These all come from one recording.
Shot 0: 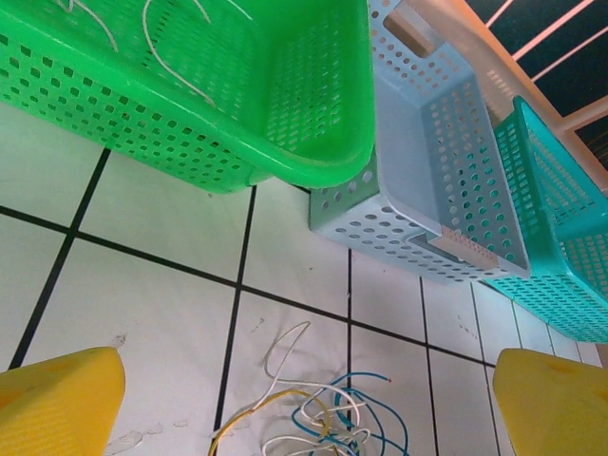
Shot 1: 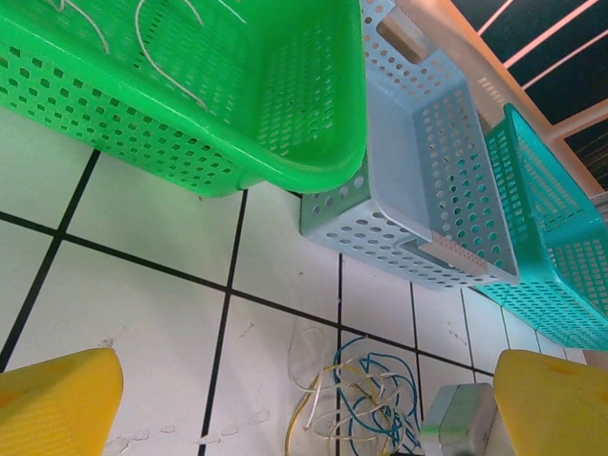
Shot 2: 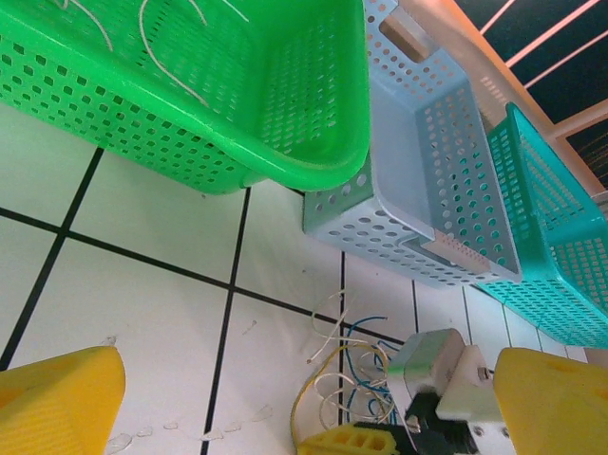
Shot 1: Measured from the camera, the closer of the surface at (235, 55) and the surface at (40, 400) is the surface at (40, 400).
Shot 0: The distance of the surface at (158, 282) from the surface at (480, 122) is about 401 mm.
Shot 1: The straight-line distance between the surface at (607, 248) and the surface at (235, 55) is 661 mm.
